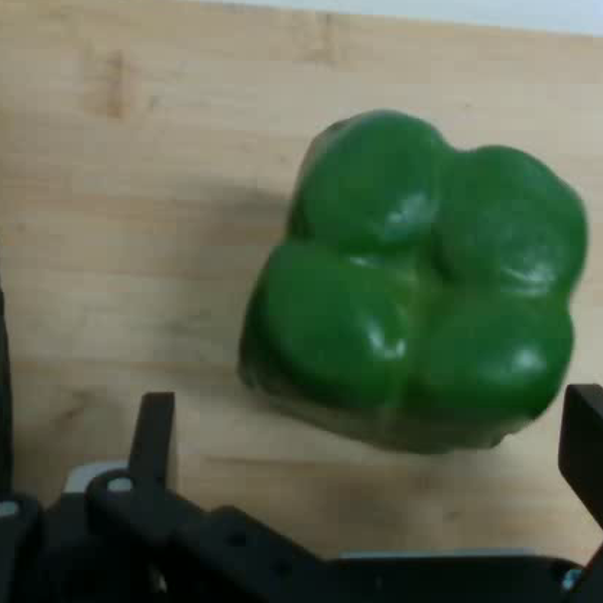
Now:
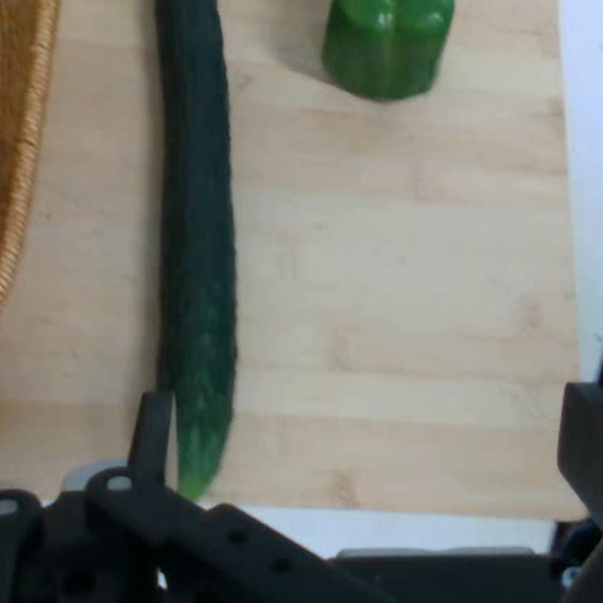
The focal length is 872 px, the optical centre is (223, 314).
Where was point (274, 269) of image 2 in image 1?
out of view
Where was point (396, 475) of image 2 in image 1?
out of view
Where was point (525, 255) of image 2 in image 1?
out of view
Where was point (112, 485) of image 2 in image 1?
on the gripper
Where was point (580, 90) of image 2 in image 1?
out of view
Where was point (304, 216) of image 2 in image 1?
out of view
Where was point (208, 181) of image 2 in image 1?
out of view
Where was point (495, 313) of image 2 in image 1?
out of view
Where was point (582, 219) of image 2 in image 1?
out of view
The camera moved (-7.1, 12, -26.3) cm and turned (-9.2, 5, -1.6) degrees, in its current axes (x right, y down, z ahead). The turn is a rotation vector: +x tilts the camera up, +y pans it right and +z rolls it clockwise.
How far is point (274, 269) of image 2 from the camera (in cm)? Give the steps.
In image 1: out of view, so can't triangulate
Depth by eye ≈ 46.4 cm
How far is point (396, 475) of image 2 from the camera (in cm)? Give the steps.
In image 1: out of view, so can't triangulate
Depth by eye ≈ 45.1 cm
